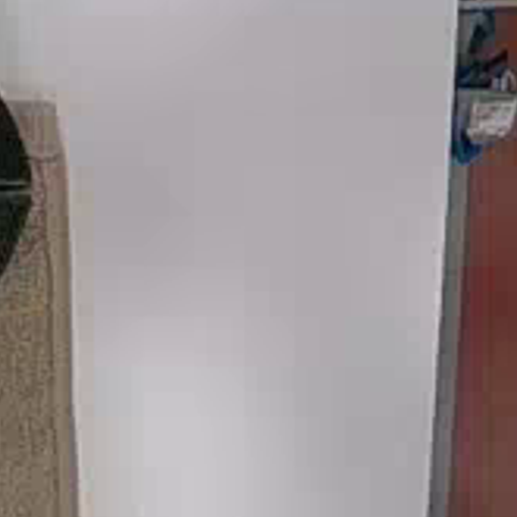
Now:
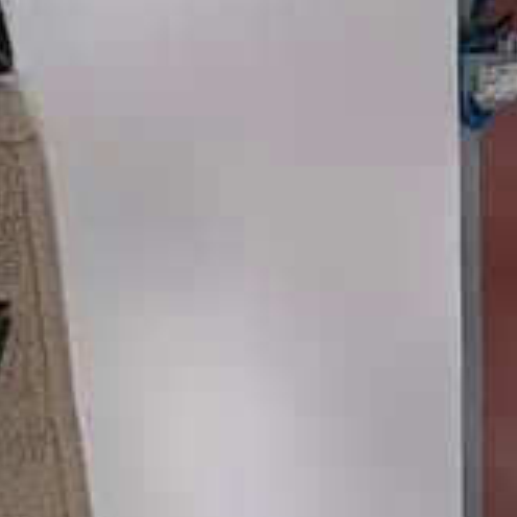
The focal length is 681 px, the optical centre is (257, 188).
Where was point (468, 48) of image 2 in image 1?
[463, 82]
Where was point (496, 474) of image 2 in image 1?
[461, 506]
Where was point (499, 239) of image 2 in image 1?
[481, 272]
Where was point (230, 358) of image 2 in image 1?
[217, 367]
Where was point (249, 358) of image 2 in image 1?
[235, 368]
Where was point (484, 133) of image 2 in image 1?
[472, 166]
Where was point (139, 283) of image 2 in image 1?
[139, 289]
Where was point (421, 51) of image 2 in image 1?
[418, 89]
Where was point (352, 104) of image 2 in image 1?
[350, 135]
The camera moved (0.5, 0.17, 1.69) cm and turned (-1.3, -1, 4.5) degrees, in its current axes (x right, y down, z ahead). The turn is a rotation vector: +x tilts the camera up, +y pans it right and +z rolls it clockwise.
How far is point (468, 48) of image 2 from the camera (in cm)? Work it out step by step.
In image 1: (463, 82)
Lens distortion: small
With the camera's turn undone = (463, 82) rotated by (1.3, 1, -4.5) degrees = (467, 49)
Parallax in x = 467 - 468 = -1 px, too small to triangulate
Estimated depth ≈ 184.6 cm
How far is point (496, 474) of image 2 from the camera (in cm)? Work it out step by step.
In image 1: (461, 506)
Lens distortion: small
With the camera's turn undone = (461, 506) rotated by (1.3, 1, -4.5) degrees = (496, 472)
Parallax in y = 472 - 474 = -2 px, too small to triangulate
Estimated depth ≈ 259.1 cm
